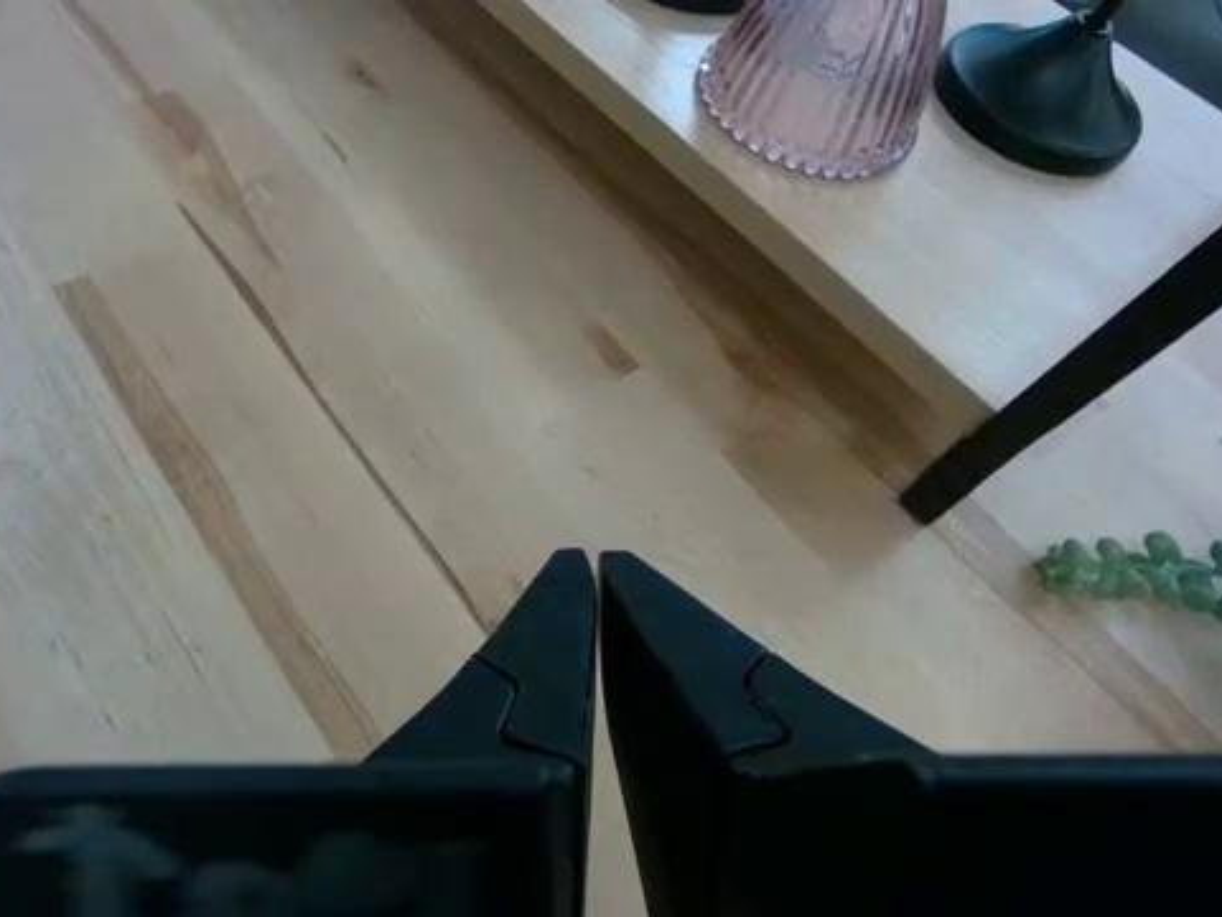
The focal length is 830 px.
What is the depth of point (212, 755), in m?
0.177
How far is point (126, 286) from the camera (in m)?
0.236
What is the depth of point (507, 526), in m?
0.216
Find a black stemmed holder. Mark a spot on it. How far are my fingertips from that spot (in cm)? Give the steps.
Where the fingertips would meet: pixel (615, 597), depth ≈ 10.9 cm
Black stemmed holder: pixel (1027, 85), depth ≈ 25.3 cm
Forward = object depth - fingertip depth = 25.3 - 10.9 = 14.4 cm
Right of the fingertips ≈ 14.1 cm
Down from the fingertips ≈ -13.3 cm
Total distance = sqrt(forward^2 + right^2 + down^2) = sqrt(14.4^2 + 14.1^2 + (-13.3)^2) = 24.1 cm
